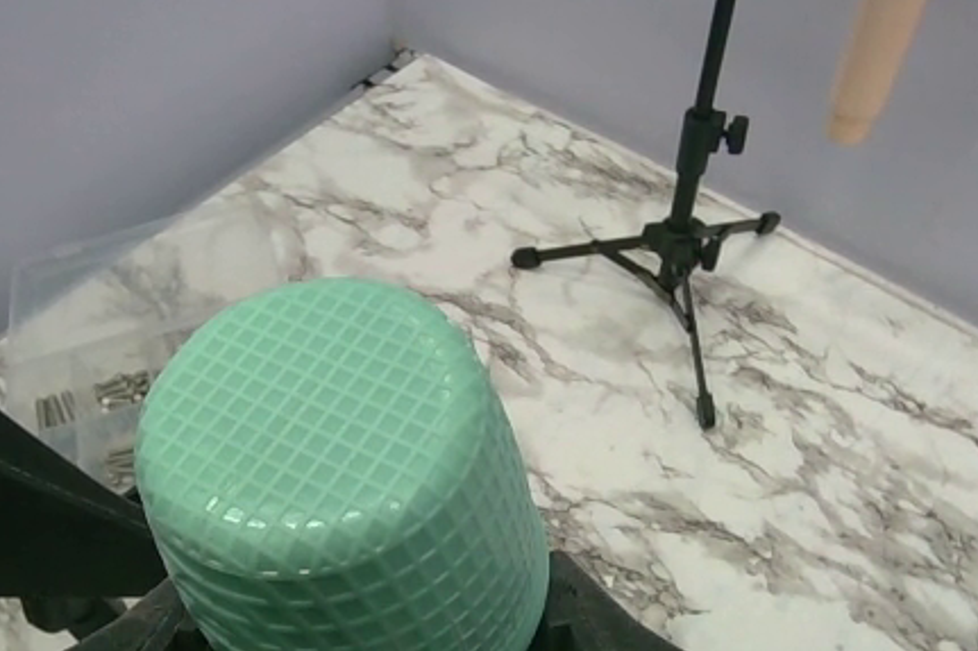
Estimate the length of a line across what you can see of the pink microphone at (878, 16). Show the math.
Real size ≈ 3.0 cm
Edges: (859, 11), (915, 28)
Size in pixels = √((915 - 859)² + (28 - 11)²) = 59 px
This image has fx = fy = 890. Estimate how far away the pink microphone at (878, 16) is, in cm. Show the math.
Distance = focal length · real size / size in pixels = 890 · 3.0 / 59 = 45.3 cm
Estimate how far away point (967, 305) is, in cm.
60.3
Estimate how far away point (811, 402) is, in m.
0.580
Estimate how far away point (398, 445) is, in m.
0.081
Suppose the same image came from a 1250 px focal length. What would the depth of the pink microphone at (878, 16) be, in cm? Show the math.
Distance = focal length · real size / size in pixels = 1250 · 3.0 / 59 = 63.6 cm
